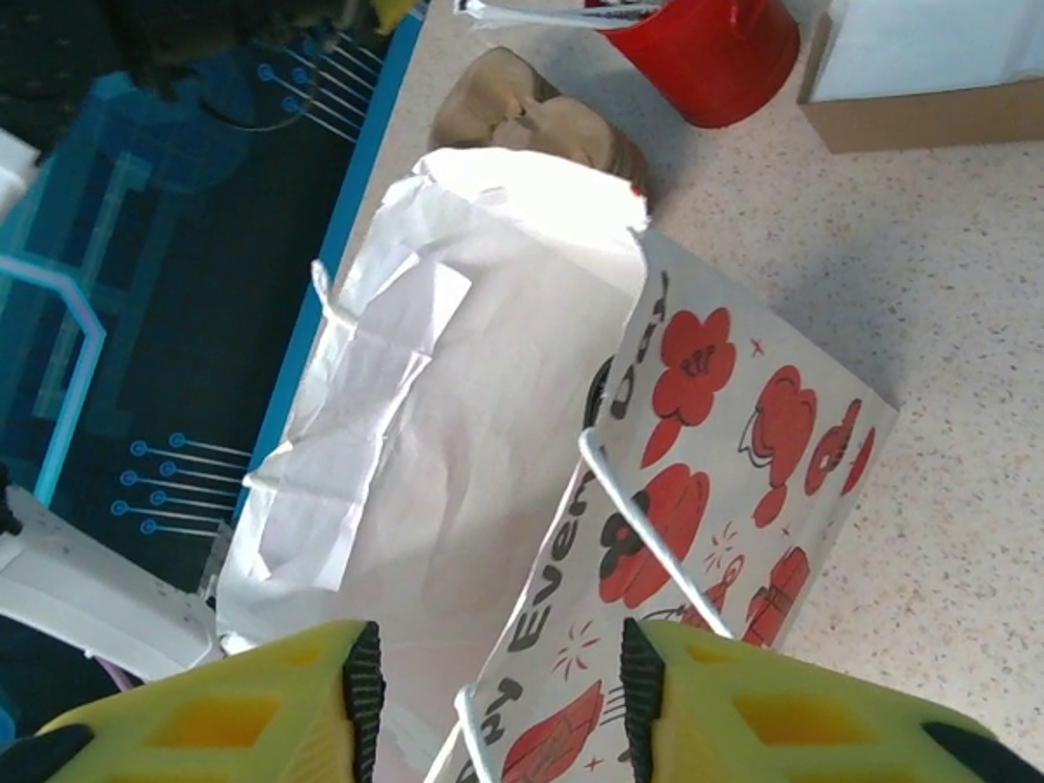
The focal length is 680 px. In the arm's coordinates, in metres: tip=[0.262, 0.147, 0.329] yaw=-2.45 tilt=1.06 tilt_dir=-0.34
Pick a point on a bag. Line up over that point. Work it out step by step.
Bag: at (733, 444)
Where the gripper would land: (972, 660)
Gap right in the image ≈ -0.029 m
Gap up in the image ≈ 0.072 m
Image right, in the arm's axes = (cos(yaw), sin(yaw)) = (cos(-2.45), sin(-2.45)) = (-0.770, -0.638)
Image up, in the arm's axes = (-sin(yaw), cos(yaw)) = (0.638, -0.770)
Move = gap right × image right + gap up × image up = -0.029 × (-0.770, -0.638) + 0.072 × (0.638, -0.770) = (0.068, -0.037) m
New position = tip + move = (0.262, 0.147) + (0.068, -0.037) = (0.330, 0.110) m
Length of the move = √(0.068² + (-0.037)²) = 0.077 m
Lined up to begin with (within 0.02 m)? 0.077 ≥ 0.02, so no
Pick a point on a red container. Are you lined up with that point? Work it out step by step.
Red container: at (717, 47)
Where the gripper would land: (972, 660)
Gap right in the image ≈ -0.038 m
Gap up in the image ≈ 0.351 m
Image right, in the arm's axes = (cos(yaw), sin(yaw)) = (cos(-2.45), sin(-2.45)) = (-0.770, -0.638)
Image up, in the arm's axes = (-sin(yaw), cos(yaw)) = (0.638, -0.770)
Move = gap right × image right + gap up × image up = -0.038 × (-0.770, -0.638) + 0.351 × (0.638, -0.770) = (0.253, -0.246) m
New position = tip + move = (0.262, 0.147) + (0.253, -0.246) = (0.515, -0.099) m
Length of the move = √(0.253² + (-0.246)²) = 0.353 m
Lined up (within 0.02 m)? 0.353 ≥ 0.02, so no
